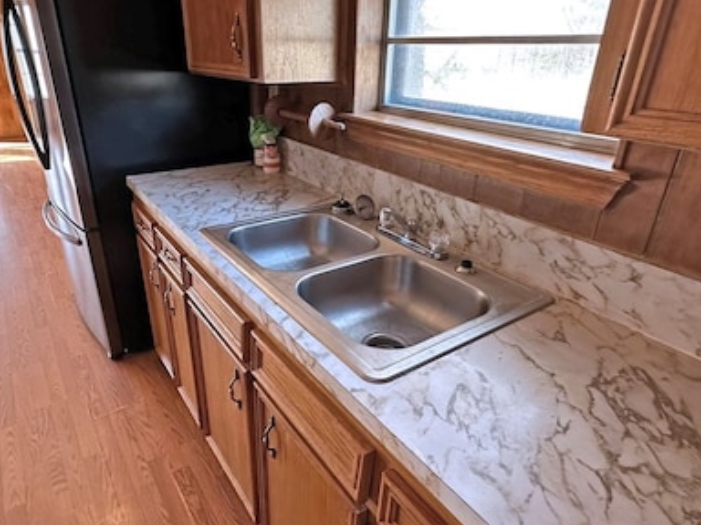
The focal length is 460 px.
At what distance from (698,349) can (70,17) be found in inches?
78.2

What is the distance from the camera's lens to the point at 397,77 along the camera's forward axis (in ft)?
5.11

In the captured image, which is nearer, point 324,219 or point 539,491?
point 539,491

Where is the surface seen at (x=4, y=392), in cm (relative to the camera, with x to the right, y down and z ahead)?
(-150, 56, 191)

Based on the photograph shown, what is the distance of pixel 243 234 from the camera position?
1.41m

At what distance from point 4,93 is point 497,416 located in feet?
26.5

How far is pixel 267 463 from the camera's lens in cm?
115

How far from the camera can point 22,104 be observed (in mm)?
1912

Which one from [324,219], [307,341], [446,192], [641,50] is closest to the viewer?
[641,50]

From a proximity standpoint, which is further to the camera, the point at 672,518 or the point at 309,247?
the point at 309,247

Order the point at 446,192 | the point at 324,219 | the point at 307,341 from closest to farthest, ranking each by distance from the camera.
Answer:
1. the point at 307,341
2. the point at 446,192
3. the point at 324,219

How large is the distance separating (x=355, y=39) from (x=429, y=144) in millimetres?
493

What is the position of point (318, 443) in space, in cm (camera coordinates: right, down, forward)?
(-6, 34, 87)

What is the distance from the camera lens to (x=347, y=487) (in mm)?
812

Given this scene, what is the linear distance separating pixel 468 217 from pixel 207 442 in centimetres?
123

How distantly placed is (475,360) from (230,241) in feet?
2.68

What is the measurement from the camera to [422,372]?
0.79m

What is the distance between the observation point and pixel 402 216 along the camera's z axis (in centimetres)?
140

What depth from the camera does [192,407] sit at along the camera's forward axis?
169 centimetres

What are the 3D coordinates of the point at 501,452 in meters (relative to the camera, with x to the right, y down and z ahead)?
(0.20, 0.26, 0.64)

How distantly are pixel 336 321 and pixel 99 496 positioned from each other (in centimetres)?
108

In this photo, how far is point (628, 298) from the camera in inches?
37.0

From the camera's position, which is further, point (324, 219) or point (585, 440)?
point (324, 219)
